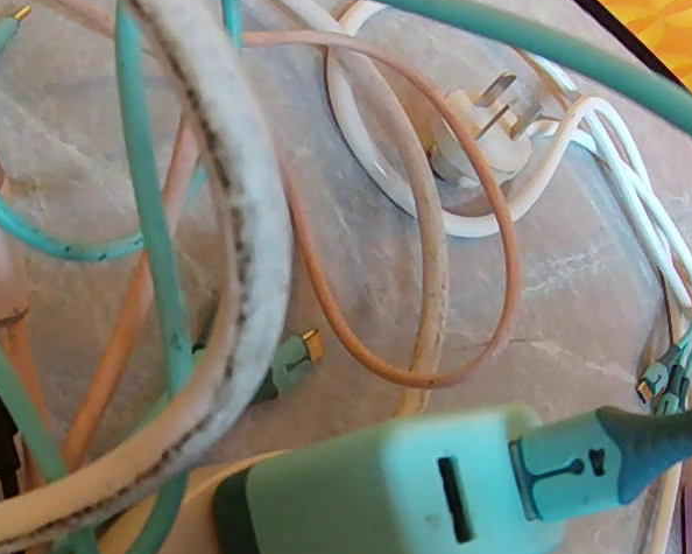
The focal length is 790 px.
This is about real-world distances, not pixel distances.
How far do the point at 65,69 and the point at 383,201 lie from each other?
4.11 inches

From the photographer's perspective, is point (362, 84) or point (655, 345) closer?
point (362, 84)

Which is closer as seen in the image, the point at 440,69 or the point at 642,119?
the point at 440,69

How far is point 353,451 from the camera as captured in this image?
0.335ft

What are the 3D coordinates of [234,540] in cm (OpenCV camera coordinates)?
(-1.6, 3.9, 11.0)

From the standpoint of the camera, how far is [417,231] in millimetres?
245

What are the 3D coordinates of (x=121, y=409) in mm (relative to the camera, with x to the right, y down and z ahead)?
(-46, 27, 156)

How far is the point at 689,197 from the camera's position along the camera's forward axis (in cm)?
46.0

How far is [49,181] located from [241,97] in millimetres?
100

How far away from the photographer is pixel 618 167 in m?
0.360

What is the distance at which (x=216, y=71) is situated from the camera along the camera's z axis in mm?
76

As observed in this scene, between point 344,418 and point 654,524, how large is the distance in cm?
17.3

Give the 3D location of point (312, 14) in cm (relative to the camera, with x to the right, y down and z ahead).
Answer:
(-0.9, -8.6, 24.5)

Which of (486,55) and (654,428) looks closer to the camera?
(654,428)

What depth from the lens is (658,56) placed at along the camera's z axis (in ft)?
1.773

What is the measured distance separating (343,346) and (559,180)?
6.56 inches

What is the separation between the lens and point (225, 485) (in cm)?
11.4

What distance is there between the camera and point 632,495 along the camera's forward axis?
97 millimetres

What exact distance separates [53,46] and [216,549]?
0.414 feet

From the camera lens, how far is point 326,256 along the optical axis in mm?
213

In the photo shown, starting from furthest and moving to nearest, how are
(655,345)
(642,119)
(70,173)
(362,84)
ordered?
(642,119)
(655,345)
(362,84)
(70,173)

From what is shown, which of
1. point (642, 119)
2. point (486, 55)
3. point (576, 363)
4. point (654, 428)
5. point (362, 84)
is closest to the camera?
point (654, 428)

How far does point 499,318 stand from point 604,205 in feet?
0.416
